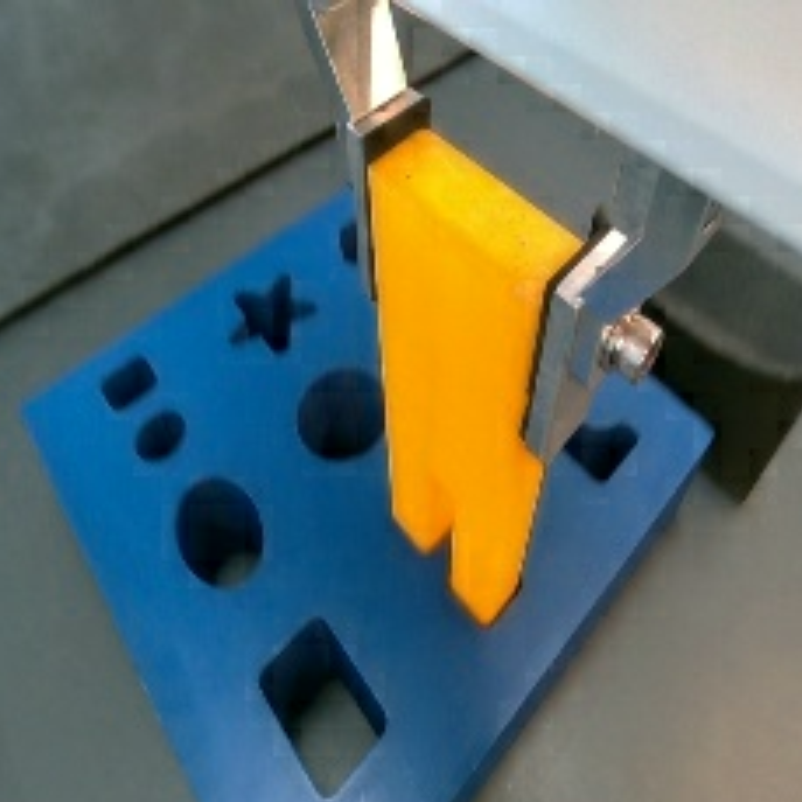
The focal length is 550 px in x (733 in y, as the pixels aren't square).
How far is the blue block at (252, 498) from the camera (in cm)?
22.9
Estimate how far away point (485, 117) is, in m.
0.467
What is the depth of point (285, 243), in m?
0.300
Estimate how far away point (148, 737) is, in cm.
23.1
